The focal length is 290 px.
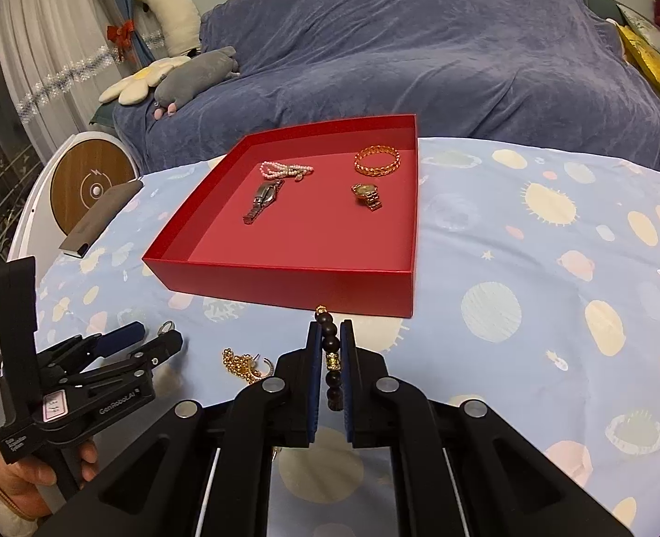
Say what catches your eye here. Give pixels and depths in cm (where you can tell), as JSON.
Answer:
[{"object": "red box", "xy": [284, 286], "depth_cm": 19.5}, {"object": "bead bracelet", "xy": [332, 360]}]

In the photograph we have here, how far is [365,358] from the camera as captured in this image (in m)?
0.095

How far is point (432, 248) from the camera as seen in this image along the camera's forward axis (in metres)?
0.226

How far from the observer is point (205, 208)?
31.0cm

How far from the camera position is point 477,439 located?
5.3cm

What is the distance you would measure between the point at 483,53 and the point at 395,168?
80.7 centimetres

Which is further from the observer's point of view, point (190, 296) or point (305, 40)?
point (305, 40)

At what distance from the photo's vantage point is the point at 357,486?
127 millimetres

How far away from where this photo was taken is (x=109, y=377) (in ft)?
0.414

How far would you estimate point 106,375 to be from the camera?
12.5 centimetres

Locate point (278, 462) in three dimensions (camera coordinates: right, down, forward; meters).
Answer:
(-0.031, 0.119, 0.144)

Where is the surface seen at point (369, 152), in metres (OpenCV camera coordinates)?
(0.050, -0.146, 0.339)

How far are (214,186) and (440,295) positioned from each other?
28.2 cm

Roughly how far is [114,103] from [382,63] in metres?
1.197

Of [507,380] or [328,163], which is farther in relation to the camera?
[328,163]

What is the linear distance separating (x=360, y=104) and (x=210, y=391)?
0.767m

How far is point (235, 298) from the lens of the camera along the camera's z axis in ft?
0.763

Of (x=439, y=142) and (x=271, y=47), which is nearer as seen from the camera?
(x=439, y=142)
